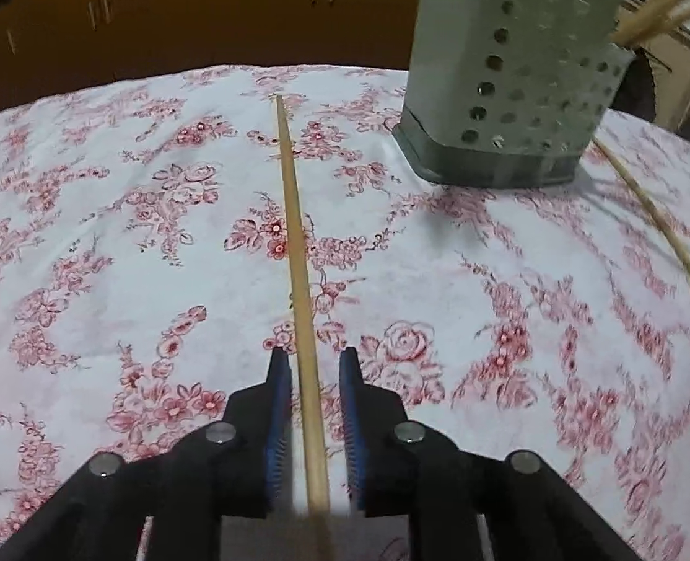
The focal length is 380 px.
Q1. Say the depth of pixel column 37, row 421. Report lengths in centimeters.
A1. 10.0 centimetres.

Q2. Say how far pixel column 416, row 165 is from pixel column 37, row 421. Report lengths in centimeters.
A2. 22.1 centimetres.

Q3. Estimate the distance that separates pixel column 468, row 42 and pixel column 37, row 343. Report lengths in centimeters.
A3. 22.7 centimetres.

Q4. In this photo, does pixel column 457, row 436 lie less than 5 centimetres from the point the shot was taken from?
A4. No.

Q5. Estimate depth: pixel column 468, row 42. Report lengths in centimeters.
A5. 14.0 centimetres.

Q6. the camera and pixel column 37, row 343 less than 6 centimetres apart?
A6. No.

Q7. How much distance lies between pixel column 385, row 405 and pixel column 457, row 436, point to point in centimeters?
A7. 4.6 centimetres.

